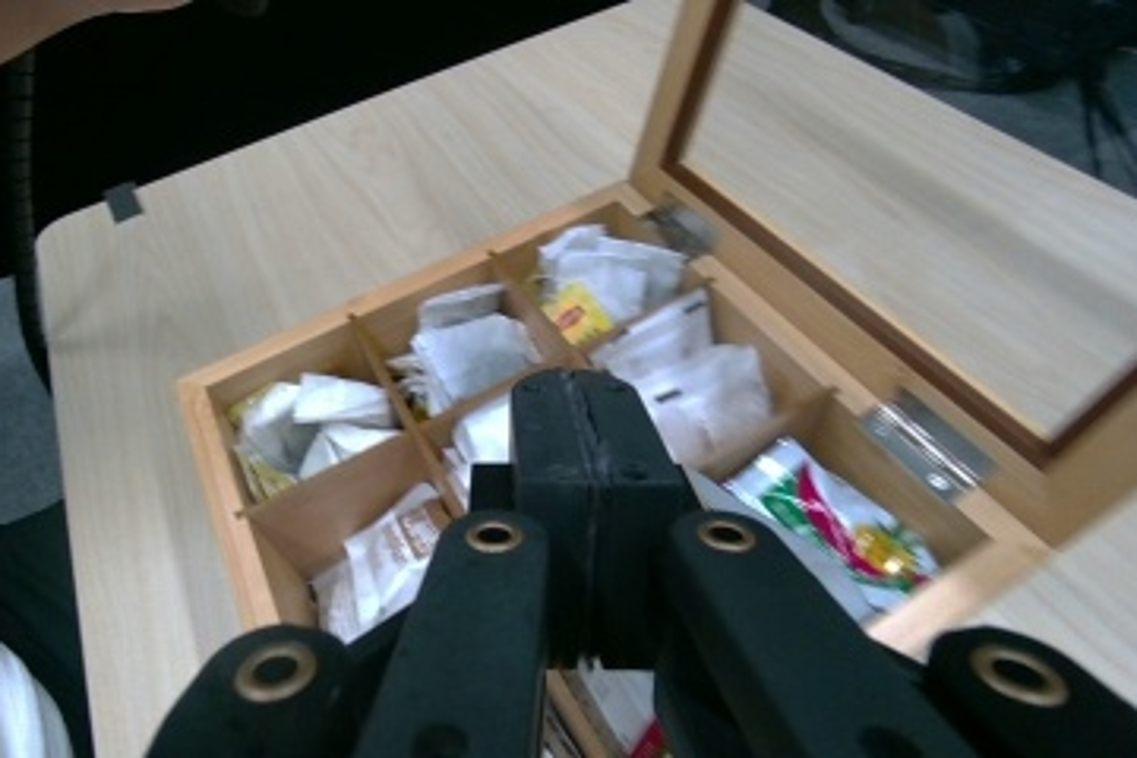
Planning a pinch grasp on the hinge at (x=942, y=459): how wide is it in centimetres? About 2cm.
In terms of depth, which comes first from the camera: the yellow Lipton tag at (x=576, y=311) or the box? The yellow Lipton tag is the nearer one.
